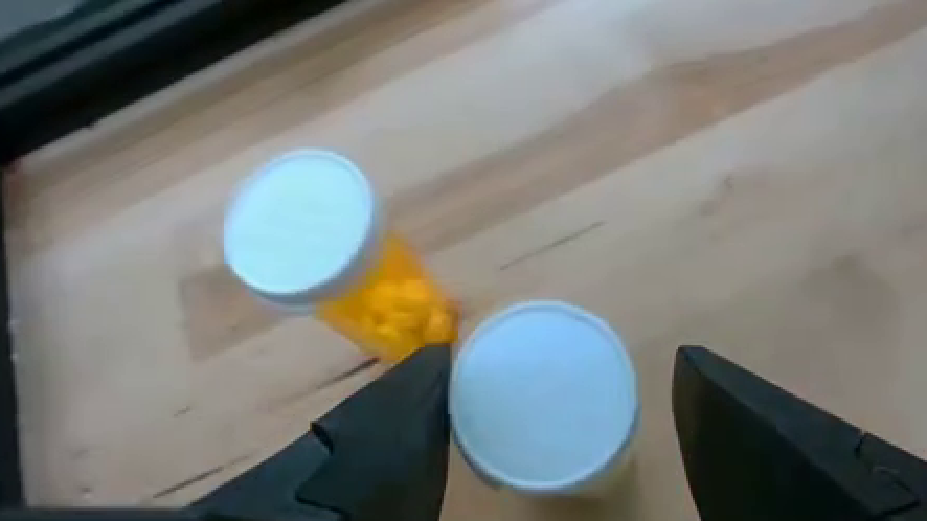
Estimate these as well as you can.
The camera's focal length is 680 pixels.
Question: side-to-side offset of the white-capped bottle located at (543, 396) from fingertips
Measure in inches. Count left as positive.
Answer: +0.2

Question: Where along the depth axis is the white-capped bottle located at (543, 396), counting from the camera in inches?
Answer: 3.8

